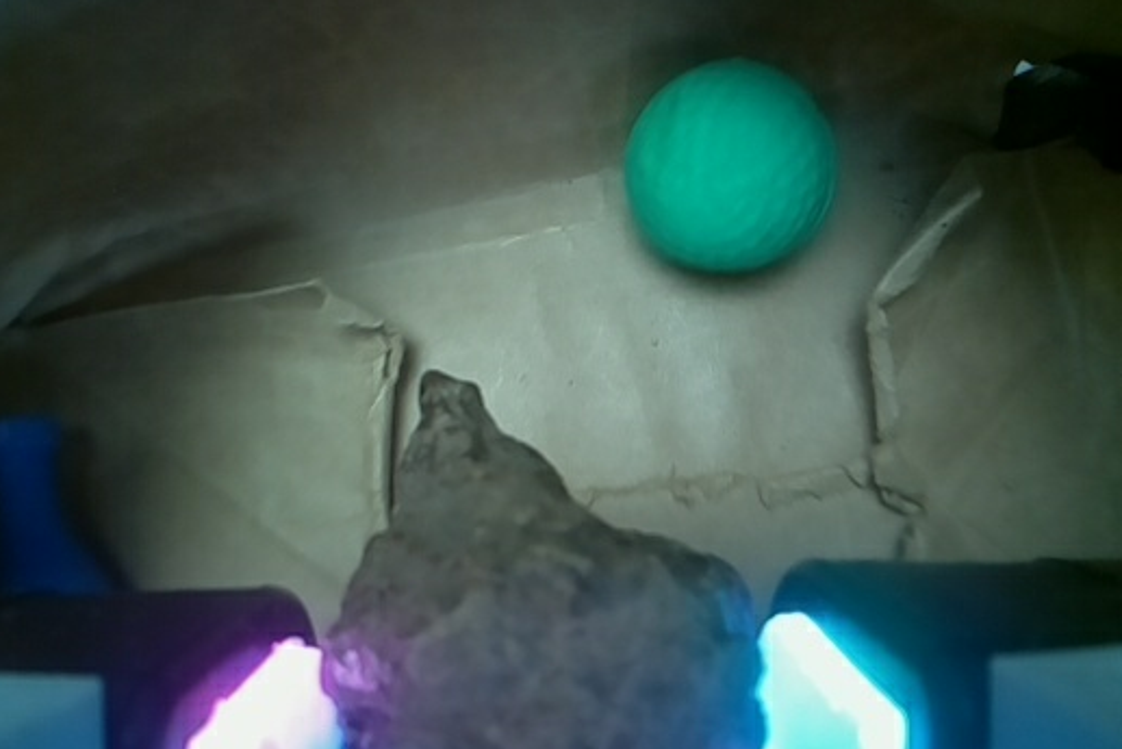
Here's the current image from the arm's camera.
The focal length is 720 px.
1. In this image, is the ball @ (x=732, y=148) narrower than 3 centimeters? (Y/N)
N
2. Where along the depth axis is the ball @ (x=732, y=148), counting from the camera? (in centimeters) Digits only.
13.7
